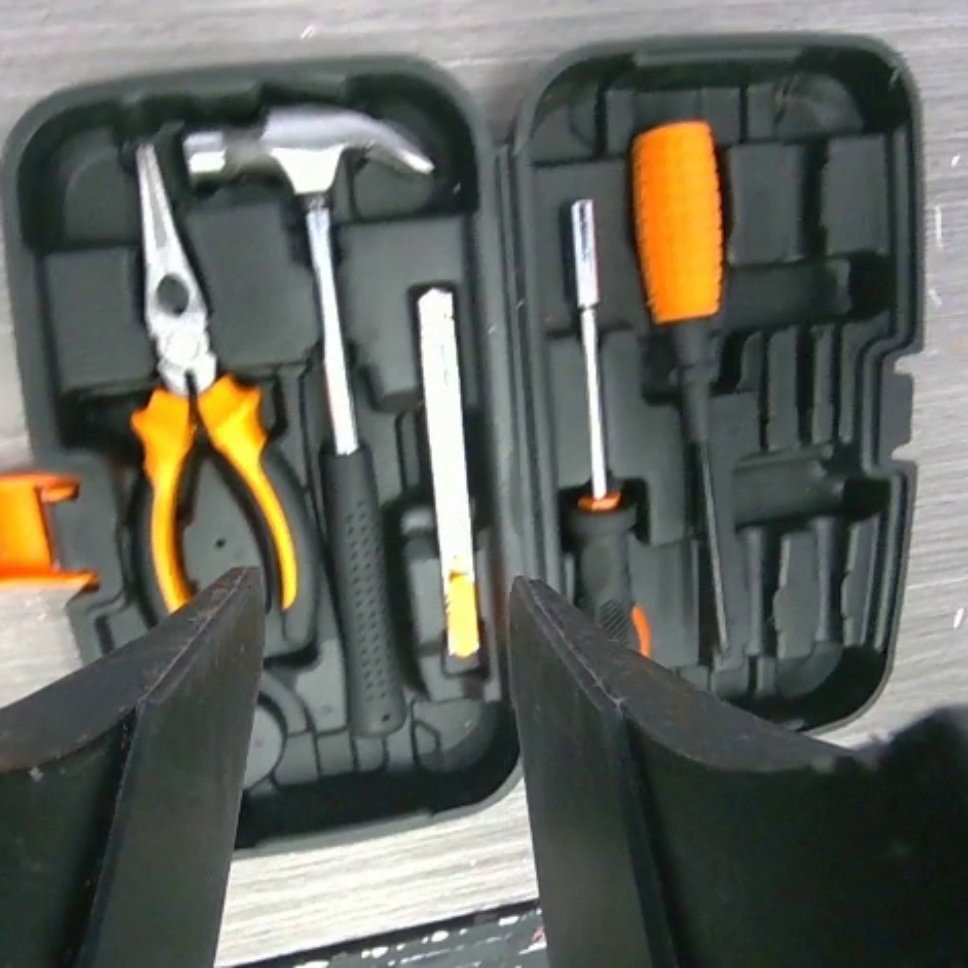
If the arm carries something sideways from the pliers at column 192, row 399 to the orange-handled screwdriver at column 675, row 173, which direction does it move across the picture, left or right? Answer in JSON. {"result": "right"}
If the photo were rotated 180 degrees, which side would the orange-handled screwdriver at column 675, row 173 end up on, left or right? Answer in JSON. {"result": "left"}
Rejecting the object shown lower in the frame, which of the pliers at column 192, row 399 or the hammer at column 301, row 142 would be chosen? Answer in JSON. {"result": "the hammer"}
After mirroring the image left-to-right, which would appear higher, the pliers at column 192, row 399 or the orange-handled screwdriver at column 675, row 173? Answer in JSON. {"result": "the orange-handled screwdriver"}
